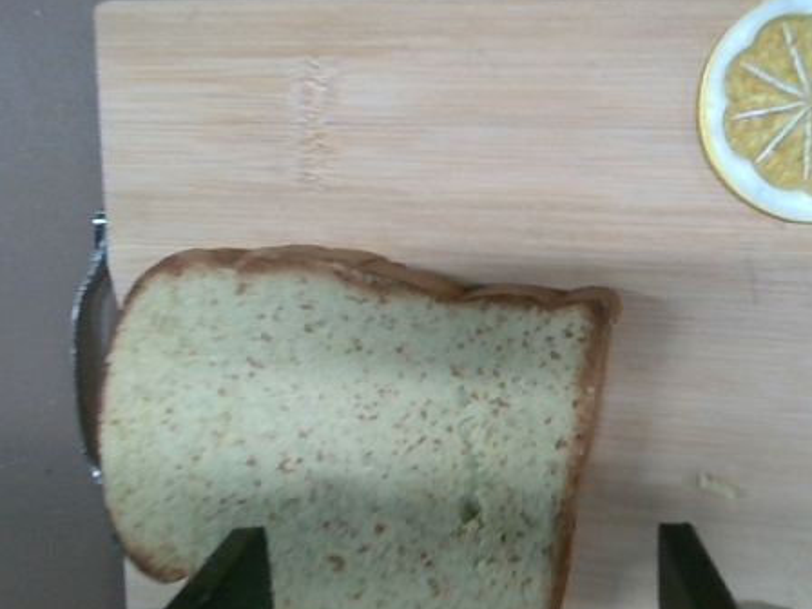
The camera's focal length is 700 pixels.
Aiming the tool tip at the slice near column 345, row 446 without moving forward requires 3.5 cm to the left and 1.1 cm up.
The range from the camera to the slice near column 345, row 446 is 19.5 cm.
